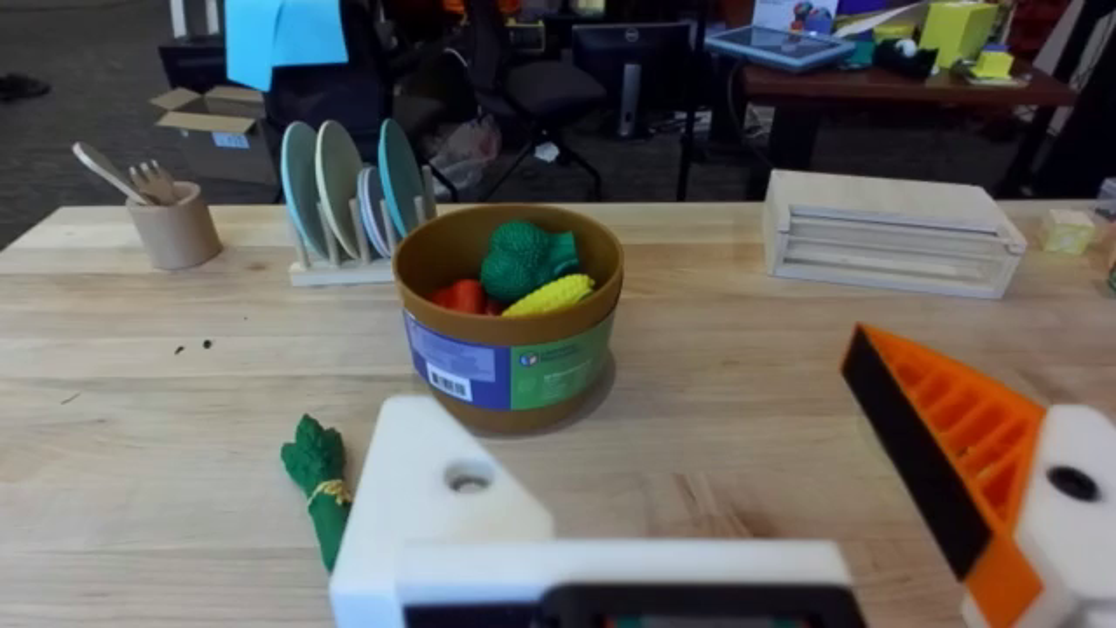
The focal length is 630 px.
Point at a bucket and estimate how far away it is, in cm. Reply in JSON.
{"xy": [510, 356], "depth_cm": 34.8}
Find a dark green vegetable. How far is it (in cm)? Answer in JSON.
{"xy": [318, 480], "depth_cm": 34.4}
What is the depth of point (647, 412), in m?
0.415
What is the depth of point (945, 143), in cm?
318.4
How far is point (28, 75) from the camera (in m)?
3.998
